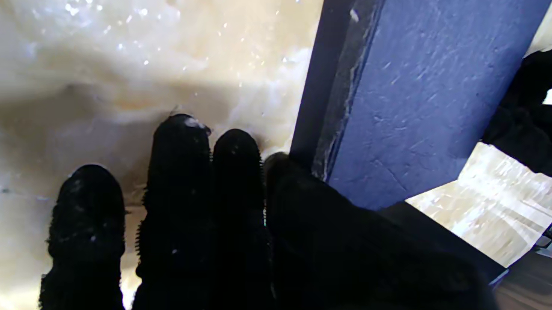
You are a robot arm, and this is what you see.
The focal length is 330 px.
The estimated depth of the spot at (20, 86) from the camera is 3.2 in.
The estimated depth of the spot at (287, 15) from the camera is 4.6 in.
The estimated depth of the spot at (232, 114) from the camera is 5.0 in.
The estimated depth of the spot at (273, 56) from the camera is 4.9 in.
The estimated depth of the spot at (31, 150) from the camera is 3.6 in.
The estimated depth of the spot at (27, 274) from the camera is 4.3 in.
